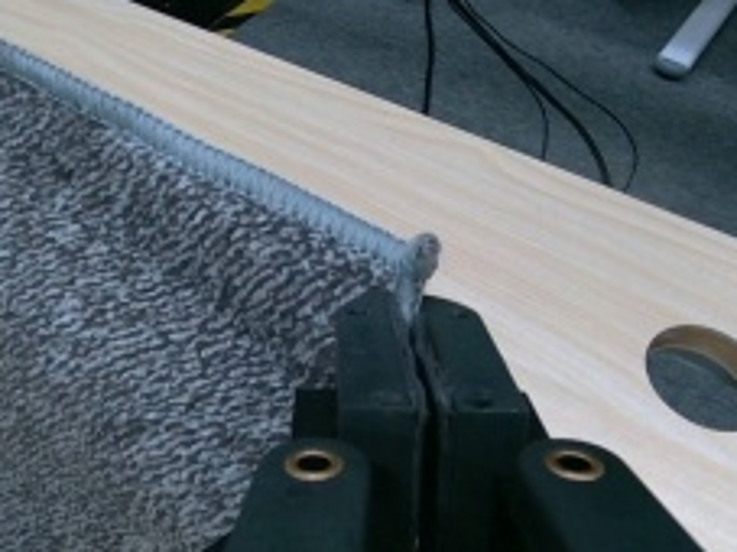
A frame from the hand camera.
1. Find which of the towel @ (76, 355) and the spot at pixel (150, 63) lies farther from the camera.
The spot at pixel (150, 63).
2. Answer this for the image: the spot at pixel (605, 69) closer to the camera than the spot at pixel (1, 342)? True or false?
False.
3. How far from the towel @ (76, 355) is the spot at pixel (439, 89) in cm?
Approx. 139.6 centimetres.
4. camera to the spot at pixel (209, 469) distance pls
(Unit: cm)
Approx. 9.7 centimetres.
